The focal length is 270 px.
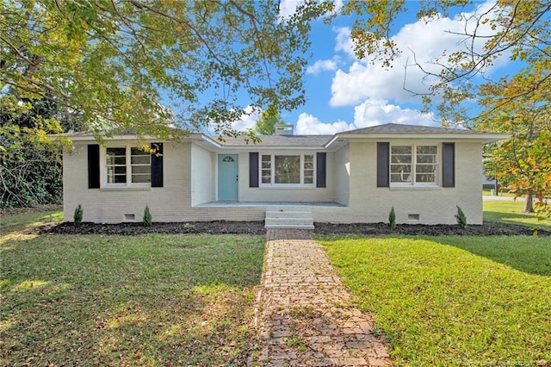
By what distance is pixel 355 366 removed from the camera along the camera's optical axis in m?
2.31

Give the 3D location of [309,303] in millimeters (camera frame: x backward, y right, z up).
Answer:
(-3504, 441, -1559)

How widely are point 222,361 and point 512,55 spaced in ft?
18.6

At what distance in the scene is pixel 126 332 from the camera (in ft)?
10.2

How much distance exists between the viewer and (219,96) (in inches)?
221

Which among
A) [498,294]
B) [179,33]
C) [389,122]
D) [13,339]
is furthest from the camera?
[389,122]

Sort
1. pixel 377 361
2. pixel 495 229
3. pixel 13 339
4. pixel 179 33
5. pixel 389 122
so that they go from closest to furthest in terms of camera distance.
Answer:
1. pixel 377 361
2. pixel 13 339
3. pixel 179 33
4. pixel 495 229
5. pixel 389 122

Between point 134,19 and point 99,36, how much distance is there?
3.26ft

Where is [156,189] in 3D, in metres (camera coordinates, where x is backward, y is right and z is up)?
(-9.92, -4.38, -0.21)

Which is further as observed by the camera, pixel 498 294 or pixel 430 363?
pixel 498 294

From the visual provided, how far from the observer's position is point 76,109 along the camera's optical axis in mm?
5785

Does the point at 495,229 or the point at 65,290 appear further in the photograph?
the point at 495,229

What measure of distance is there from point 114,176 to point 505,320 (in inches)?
449

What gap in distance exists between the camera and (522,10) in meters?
3.74

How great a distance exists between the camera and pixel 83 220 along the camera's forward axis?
32.6 ft

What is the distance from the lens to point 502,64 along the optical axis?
5066 mm

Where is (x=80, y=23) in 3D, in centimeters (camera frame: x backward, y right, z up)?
(-337, -243, 199)

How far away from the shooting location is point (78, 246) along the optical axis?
6.79 meters

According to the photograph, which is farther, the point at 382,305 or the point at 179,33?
the point at 179,33

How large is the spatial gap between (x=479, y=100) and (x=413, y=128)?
4979mm

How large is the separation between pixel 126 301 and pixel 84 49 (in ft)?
16.2

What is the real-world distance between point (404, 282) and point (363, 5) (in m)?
4.22

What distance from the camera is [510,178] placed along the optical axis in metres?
3.83
